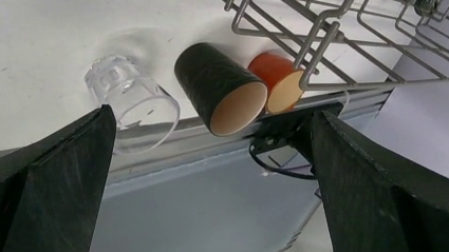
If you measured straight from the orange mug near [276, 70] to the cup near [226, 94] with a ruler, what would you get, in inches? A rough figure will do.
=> 5 in
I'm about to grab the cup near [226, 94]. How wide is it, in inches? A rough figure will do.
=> 2 in
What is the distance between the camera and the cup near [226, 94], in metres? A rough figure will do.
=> 0.36 m
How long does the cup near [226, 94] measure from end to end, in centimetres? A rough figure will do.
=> 10 cm
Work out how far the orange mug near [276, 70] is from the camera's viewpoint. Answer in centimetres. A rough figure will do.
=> 47 cm
